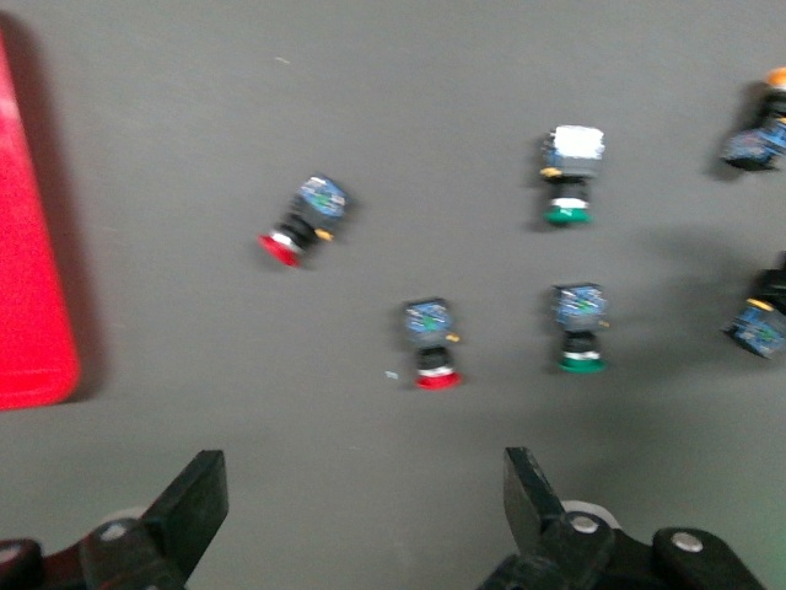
The red tray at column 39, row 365 appears at a camera distance of 0.43 metres.
Lining my fingers up with the red tray takes a sideways move of 0.32 metres to the left.
